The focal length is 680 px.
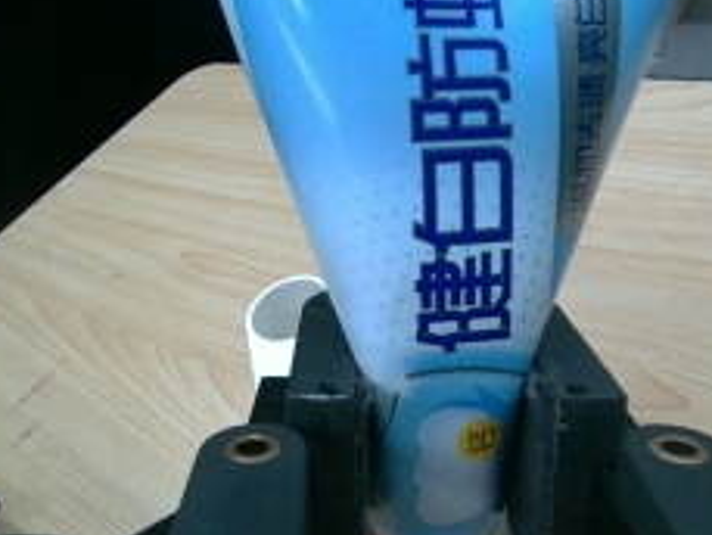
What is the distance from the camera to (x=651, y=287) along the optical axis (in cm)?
25.7

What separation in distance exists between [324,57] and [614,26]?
2.9cm

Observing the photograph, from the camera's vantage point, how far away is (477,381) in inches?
3.10

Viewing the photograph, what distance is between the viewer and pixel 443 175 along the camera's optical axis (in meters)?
0.070

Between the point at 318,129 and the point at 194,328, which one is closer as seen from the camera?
the point at 318,129

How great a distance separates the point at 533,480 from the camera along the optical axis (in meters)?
0.078

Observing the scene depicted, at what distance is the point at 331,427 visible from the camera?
7.6 cm

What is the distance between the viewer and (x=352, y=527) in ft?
0.257

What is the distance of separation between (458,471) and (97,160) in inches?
17.57

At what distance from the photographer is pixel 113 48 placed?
1339mm

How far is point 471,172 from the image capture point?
2.75 inches

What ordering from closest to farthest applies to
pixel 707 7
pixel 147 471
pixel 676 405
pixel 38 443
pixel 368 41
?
1. pixel 368 41
2. pixel 676 405
3. pixel 147 471
4. pixel 38 443
5. pixel 707 7

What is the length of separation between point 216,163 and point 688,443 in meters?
0.377

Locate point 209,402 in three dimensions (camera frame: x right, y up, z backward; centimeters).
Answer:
(-6.1, -5.6, -28.0)

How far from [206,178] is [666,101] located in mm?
256

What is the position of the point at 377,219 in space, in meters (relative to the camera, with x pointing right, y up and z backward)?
(0.002, 0.005, -0.072)

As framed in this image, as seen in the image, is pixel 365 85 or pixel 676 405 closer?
pixel 365 85

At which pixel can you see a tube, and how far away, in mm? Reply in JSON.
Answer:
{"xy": [455, 160], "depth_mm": 69}
